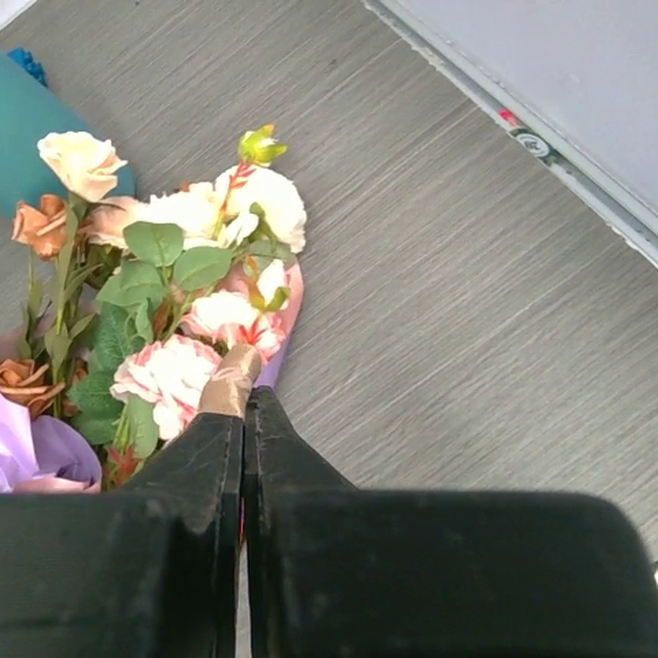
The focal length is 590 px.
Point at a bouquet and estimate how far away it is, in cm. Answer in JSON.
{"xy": [170, 287], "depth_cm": 38.3}
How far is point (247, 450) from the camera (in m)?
0.101
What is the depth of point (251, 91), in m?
0.493
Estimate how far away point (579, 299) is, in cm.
37.1
